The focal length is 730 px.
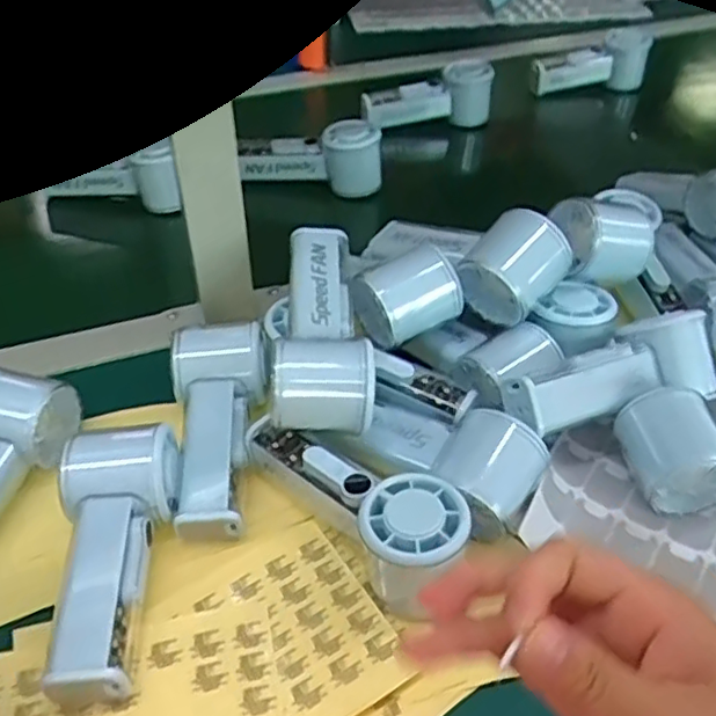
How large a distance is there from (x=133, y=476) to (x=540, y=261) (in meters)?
0.282

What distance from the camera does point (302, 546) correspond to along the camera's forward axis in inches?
16.63

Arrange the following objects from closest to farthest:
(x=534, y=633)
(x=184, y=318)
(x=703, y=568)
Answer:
(x=534, y=633)
(x=703, y=568)
(x=184, y=318)

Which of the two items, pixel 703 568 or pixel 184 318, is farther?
pixel 184 318

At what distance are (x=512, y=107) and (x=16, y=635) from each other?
2.814 ft

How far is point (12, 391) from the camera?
460 millimetres

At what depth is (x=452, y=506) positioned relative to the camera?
15.15 inches

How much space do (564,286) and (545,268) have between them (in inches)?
1.80

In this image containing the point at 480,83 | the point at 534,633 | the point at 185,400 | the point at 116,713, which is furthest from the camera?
the point at 480,83

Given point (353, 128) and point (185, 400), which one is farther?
point (353, 128)

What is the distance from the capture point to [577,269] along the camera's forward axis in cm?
50.5

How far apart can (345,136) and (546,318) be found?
33.5 cm

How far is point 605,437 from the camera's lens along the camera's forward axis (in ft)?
1.577

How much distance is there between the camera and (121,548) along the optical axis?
15.38 inches

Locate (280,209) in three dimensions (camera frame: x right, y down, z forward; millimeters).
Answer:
(-82, -159, 779)

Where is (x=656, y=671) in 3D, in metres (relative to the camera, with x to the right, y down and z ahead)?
(0.095, 0.100, 0.233)

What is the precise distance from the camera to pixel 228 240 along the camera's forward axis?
526mm

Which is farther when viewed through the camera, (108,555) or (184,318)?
(184,318)

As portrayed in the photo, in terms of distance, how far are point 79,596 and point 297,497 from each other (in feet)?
0.460

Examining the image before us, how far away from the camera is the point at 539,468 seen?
0.421 metres

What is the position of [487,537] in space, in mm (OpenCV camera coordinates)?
(74, 103, 420)

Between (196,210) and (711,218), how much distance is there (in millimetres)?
431

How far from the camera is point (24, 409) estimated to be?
0.450m
